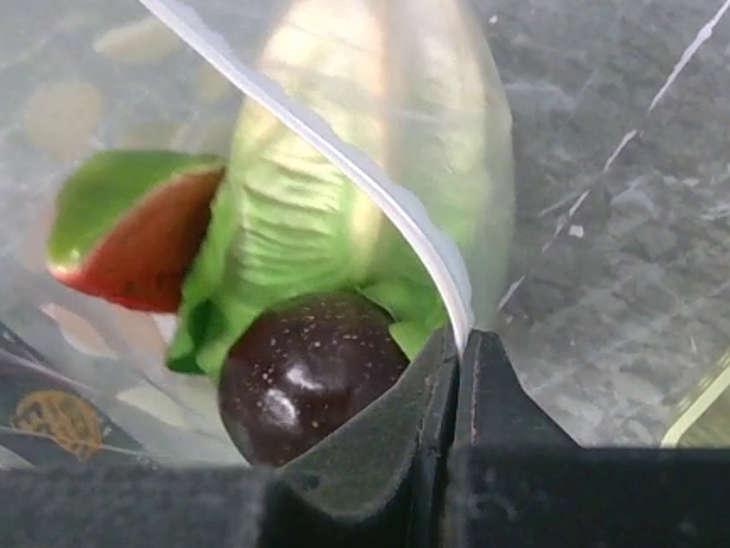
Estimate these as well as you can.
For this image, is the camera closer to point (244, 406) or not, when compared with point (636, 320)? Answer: Yes
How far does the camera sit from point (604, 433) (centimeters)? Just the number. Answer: 38.1
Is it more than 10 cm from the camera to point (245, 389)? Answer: Yes
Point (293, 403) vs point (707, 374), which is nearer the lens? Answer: point (293, 403)
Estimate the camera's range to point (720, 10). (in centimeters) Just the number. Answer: 36.4
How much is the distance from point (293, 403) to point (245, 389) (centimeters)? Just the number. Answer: 1.6
